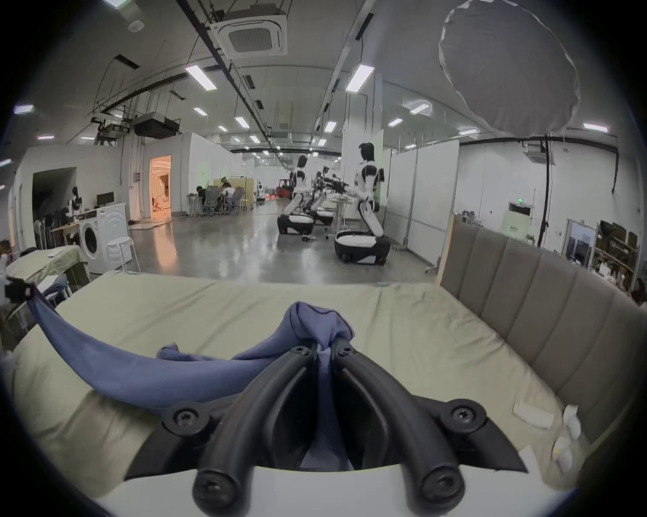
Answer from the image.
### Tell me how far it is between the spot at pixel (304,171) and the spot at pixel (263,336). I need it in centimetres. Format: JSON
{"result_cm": 351.7}

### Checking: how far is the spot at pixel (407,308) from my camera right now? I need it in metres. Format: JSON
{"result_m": 0.686}

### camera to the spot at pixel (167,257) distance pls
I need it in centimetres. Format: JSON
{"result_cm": 228.1}

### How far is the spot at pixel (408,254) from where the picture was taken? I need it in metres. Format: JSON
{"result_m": 3.063}

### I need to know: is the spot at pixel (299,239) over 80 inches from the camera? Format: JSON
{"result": true}

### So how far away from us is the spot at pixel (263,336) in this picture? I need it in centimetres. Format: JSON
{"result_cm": 50.3}

